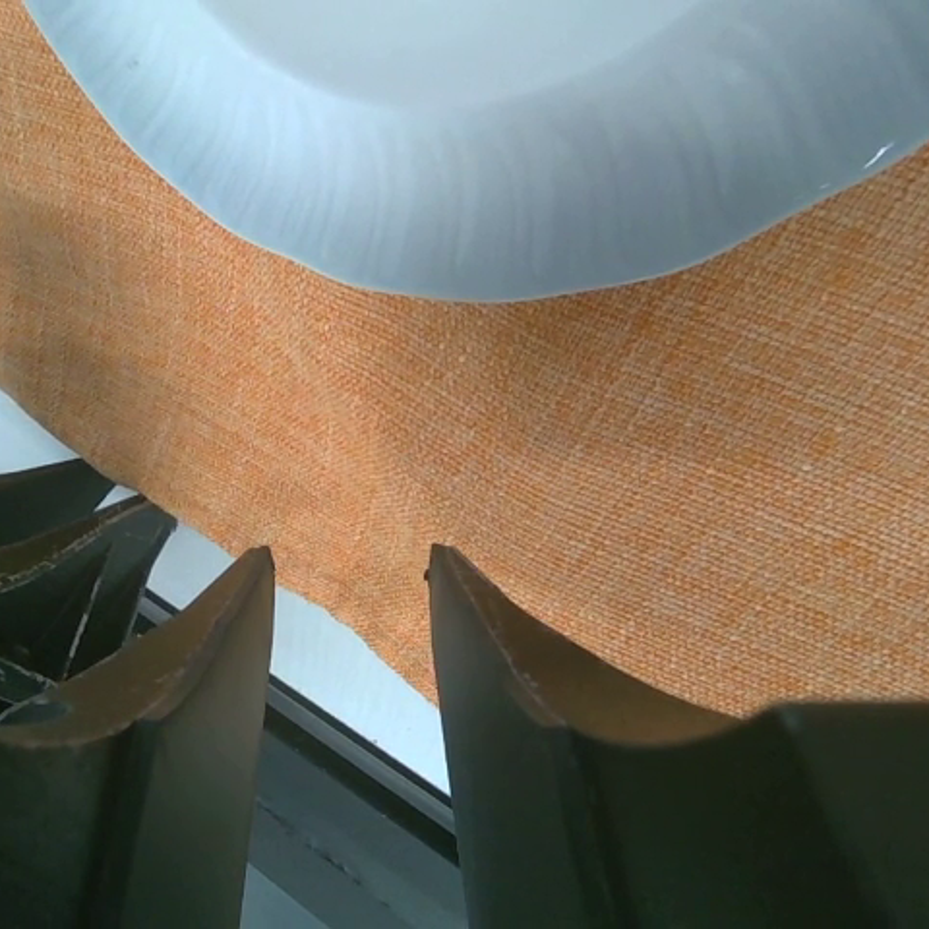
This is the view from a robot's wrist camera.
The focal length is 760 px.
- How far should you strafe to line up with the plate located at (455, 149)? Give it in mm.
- 18 millimetres right
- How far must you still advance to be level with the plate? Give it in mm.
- 43 millimetres
